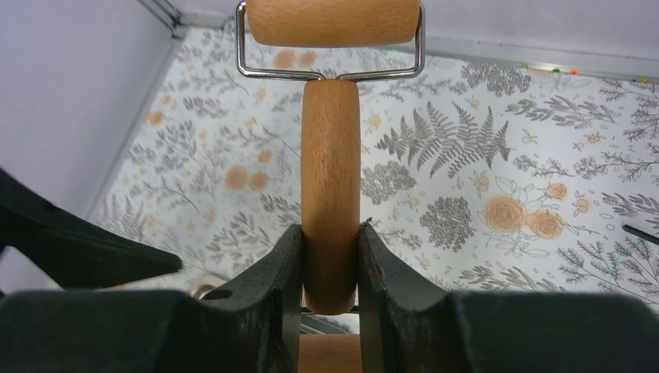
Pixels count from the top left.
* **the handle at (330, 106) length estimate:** 0.089 m.
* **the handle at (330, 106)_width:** 0.022 m.
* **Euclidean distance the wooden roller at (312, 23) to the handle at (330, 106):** 0.028 m.
